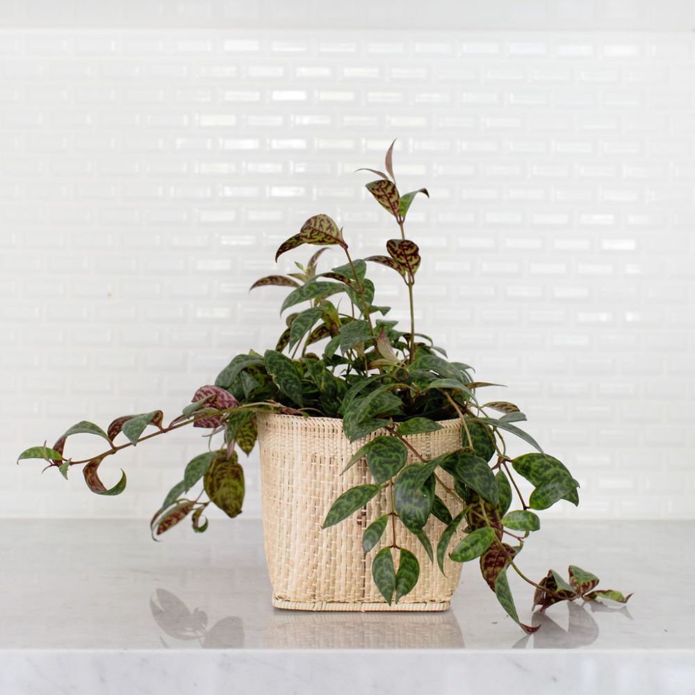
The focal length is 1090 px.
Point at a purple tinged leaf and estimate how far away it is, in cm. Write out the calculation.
Pixel: (275, 281)
Opposite edges: (249, 288), (296, 281)
Size in pixels = √((296 − 249)² + (288 − 281)²) = 48 px
True size ≈ 4.5 cm
Distance from the camera = focal length × true size / size in pixels = 1090 × 4.5 / 48 = 102.2 cm
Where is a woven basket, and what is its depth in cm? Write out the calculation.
Pixel: (337, 545)
Opposite edges: (259, 413), (405, 609)
Size in pixels = √((405 − 259)² + (609 − 413)²) = 244 px
True size ≈ 20.6 cm
Distance from the camera = focal length × true size / size in pixels = 1090 × 20.6 / 244 = 92.0 cm
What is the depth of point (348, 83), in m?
1.240
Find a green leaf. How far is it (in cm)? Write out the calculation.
Pixel: (512, 431)
Opposite edges: (476, 418), (542, 450)
Size in pixels = √((542 − 476)² + (450 − 418)²) = 73 px
True size ≈ 5.8 cm
Distance from the camera = focal length × true size / size in pixels = 1090 × 5.8 / 73 = 86.6 cm
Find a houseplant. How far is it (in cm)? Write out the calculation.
Pixel: (369, 435)
Opposite edges: (231, 364), (627, 598)
Size in pixels = √((627 − 231)² + (598 − 364)²) = 460 px
True size ≈ 38.0 cm
Distance from the camera = focal length × true size / size in pixels = 1090 × 38.0 / 460 = 90.0 cm
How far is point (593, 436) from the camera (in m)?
1.259
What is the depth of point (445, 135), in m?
1.246
